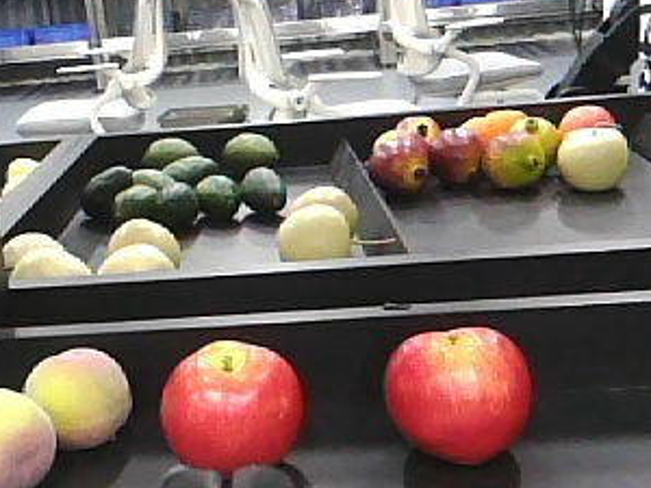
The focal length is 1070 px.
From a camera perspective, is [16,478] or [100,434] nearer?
[16,478]

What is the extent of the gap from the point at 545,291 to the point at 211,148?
764 millimetres

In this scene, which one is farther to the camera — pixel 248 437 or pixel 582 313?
pixel 582 313

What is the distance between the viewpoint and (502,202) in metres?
1.362

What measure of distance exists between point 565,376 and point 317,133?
32.58 inches

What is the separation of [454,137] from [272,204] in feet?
0.871

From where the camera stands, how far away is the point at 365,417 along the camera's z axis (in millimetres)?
814

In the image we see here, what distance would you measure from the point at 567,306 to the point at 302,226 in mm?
327

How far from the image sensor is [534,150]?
1388 mm

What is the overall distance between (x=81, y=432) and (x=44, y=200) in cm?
57.7

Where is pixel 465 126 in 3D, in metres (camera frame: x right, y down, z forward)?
(0.186, -0.157, 1.484)

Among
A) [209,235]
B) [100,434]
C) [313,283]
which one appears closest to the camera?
[100,434]

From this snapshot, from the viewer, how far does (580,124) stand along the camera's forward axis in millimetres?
1483

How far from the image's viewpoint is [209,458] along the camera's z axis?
0.698m

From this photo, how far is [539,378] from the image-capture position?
2.758ft

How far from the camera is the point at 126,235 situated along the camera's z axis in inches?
42.56

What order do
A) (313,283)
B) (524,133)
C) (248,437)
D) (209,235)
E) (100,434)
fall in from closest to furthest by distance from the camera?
(248,437) → (100,434) → (313,283) → (209,235) → (524,133)

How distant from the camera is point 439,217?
51.32 inches

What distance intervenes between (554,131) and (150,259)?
0.669 m

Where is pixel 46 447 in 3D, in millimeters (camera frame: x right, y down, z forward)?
(-190, 139, 715)

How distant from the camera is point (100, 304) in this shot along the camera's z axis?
0.930 meters

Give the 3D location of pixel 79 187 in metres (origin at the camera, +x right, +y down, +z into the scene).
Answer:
(-0.338, -0.077, 1.452)

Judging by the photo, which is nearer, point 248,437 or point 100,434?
point 248,437
